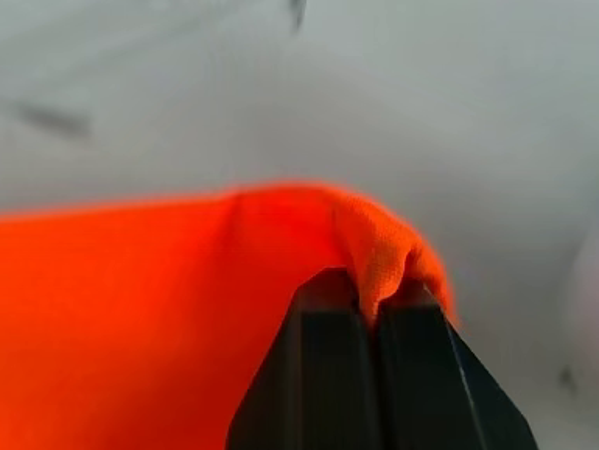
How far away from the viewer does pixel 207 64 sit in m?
0.25

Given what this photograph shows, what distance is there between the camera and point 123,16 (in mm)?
249

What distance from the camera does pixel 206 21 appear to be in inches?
10.27

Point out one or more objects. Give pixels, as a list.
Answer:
- fabric [0, 382]

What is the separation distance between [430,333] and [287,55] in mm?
211

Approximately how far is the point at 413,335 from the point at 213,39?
8.32 inches

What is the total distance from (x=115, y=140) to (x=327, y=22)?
12.1 cm

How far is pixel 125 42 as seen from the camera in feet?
0.79

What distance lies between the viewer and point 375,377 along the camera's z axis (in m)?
0.07

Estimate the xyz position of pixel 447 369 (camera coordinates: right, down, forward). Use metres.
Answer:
(0.016, 0.016, 0.067)

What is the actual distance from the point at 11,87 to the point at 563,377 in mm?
218

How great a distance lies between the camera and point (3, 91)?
213 millimetres

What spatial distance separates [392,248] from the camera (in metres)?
0.09

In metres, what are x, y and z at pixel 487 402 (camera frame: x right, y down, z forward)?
(0.020, 0.019, 0.065)

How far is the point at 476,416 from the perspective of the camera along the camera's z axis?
63 mm
